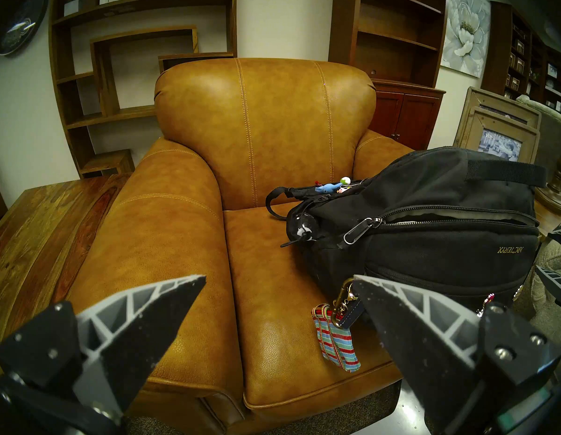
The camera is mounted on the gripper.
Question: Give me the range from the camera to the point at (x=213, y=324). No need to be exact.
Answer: 29 centimeters

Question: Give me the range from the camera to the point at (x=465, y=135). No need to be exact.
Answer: 75 centimeters

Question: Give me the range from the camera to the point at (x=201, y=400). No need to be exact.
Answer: 27 centimeters

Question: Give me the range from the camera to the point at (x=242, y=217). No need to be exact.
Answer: 67 centimeters

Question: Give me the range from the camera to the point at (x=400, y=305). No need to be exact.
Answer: 8 centimeters

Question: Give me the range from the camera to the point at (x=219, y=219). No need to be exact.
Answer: 54 centimeters

